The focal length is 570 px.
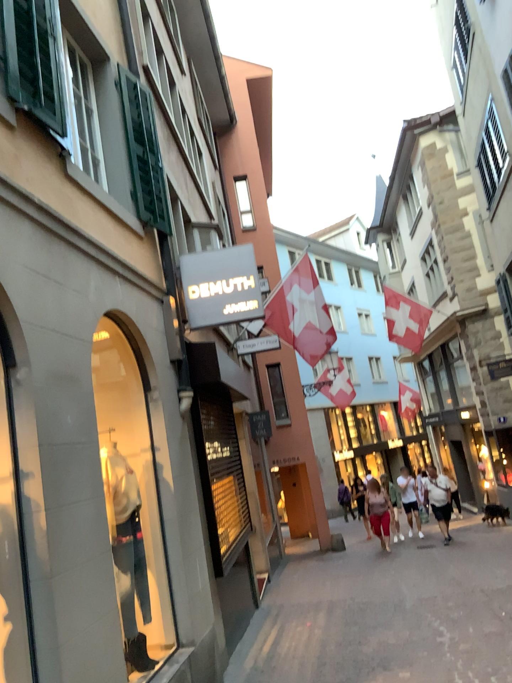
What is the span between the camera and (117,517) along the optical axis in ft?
14.1

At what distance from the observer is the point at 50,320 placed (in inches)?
127

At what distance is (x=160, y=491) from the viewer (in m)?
4.73

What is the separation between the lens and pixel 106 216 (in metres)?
4.49

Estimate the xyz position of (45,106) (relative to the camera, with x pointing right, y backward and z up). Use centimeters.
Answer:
(-132, -359, 143)

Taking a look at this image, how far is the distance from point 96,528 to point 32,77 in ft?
9.07

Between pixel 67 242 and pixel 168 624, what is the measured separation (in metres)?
2.94

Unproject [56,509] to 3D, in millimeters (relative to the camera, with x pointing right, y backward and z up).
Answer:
(-1015, -2916, -895)

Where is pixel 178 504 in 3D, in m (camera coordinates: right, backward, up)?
(-0.64, -4.83, -1.44)

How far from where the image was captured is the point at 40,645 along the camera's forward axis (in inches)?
107

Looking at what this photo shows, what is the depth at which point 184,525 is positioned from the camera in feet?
15.7

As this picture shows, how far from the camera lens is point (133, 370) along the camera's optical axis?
4781 millimetres

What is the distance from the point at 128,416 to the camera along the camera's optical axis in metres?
4.75

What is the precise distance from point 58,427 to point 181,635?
2339 millimetres

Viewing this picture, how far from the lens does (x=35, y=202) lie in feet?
10.7
